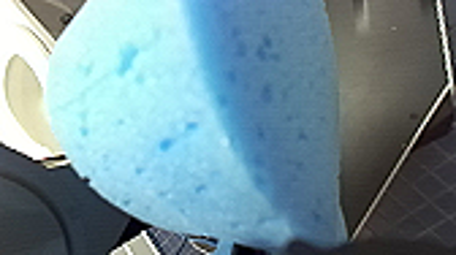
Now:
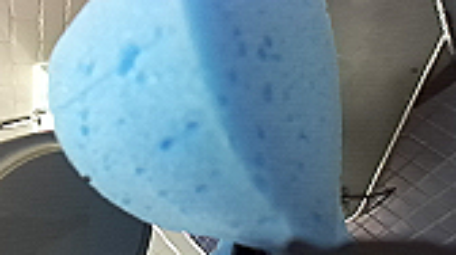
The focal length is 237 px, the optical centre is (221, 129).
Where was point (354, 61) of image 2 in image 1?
[351, 96]
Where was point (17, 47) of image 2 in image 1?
out of view
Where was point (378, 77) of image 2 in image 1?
[375, 118]
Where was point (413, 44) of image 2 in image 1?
[416, 89]
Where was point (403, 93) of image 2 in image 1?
[399, 139]
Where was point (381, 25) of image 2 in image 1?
[384, 64]
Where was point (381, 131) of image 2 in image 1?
[371, 176]
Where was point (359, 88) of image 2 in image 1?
[354, 126]
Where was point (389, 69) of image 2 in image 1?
[388, 111]
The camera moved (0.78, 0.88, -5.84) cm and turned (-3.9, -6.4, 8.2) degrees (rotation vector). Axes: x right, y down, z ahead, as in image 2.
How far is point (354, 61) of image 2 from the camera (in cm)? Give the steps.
In image 1: (351, 96)
Lens distortion: small
Without the rotation = (351, 96) rotated by (3.9, 6.4, -8.2) degrees = (382, 55)
Parallax in x = 382 - 354 = 28 px
Pixels from centre = 382 - 221 = 161 px
Depth = (focal length * move right - pixels from centre * move ahead) / parallax = (237 * 0.78 - 161 * (-5.84)) / 28 = (184.86 - (-940.24)) / 28 = 1125.1 / 28 = 40.2 cm
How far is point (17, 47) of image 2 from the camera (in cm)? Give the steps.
In image 1: out of view, so can't triangulate
Depth ≈ 79.5 cm
